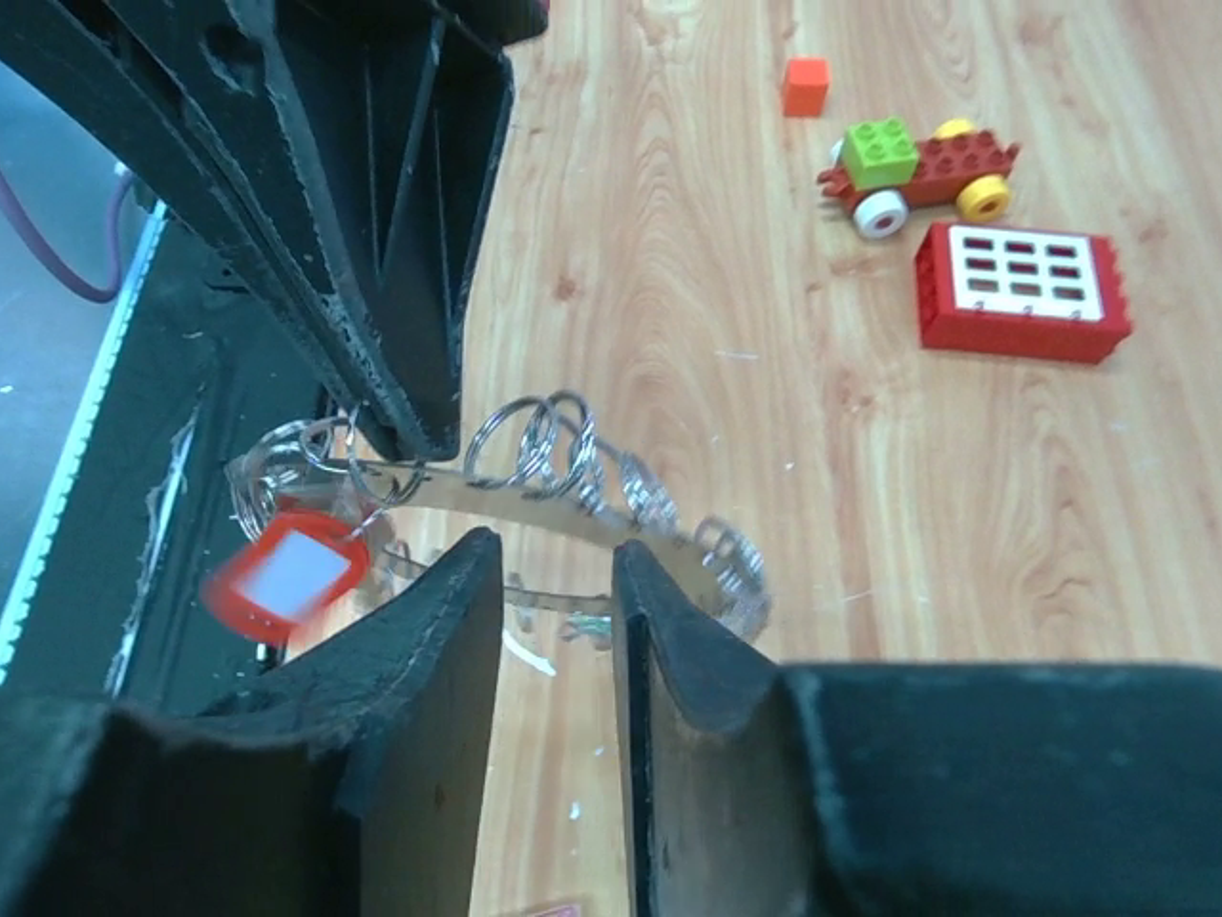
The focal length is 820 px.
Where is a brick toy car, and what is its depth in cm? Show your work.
Position in the image: (917, 163)
Edge pixels: (818, 178), (1005, 178)
Size in the image = 1005 − 818 = 187 px
Physical size ≈ 10.7 cm
Depth = focal length × physical size / size in the image = 820 × 10.7 / 187 = 46.9 cm
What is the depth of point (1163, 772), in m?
0.032
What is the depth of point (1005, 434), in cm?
42.5
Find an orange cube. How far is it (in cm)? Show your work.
Position in the image: (802, 85)
Edge pixels: (806, 56), (806, 117)
Size in the image = 117 − 56 = 61 px
Physical size ≈ 3.7 cm
Depth = focal length × physical size / size in the image = 820 × 3.7 / 61 = 49.7 cm
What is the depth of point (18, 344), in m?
0.457
